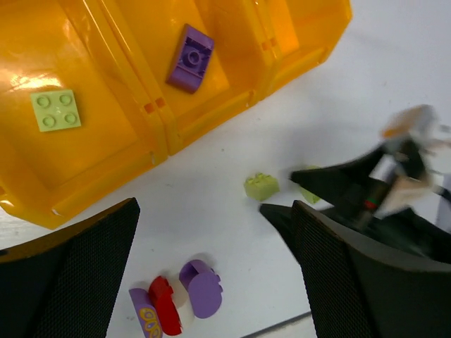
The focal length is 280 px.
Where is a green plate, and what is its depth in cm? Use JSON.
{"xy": [56, 110], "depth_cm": 22.6}
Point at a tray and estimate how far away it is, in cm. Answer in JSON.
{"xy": [296, 28], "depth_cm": 34.8}
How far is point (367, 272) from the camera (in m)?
0.070
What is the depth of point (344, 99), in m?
0.424
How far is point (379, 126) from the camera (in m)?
0.480
